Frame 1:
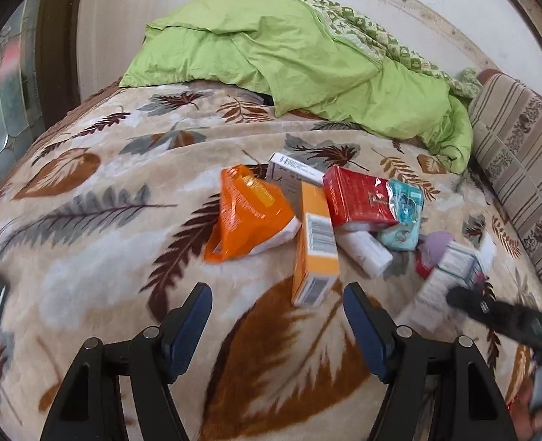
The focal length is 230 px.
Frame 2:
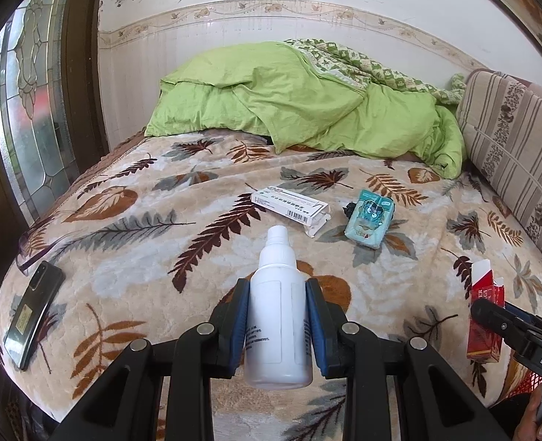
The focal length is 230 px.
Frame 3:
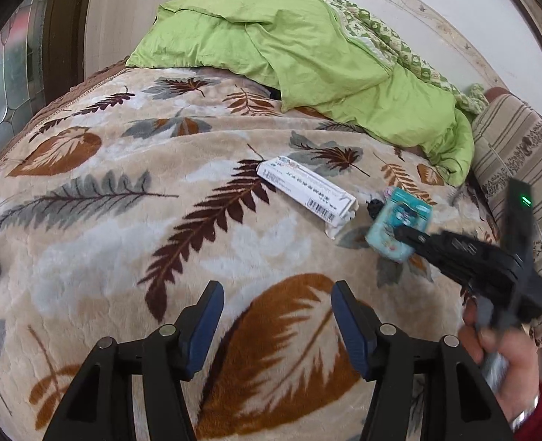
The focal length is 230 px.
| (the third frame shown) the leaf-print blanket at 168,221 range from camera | 19.0 centimetres |
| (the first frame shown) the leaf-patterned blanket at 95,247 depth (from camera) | 16.0 centimetres |
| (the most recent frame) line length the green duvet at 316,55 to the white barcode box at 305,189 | 37.5 centimetres |
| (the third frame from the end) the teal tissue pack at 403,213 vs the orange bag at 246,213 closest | The orange bag |
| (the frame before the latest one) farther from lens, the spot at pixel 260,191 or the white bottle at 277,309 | The spot at pixel 260,191 |
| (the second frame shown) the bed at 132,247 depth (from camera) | 26.6 centimetres |
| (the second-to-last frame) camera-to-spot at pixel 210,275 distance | 24.3 centimetres |
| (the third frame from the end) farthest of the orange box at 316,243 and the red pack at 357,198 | The red pack |
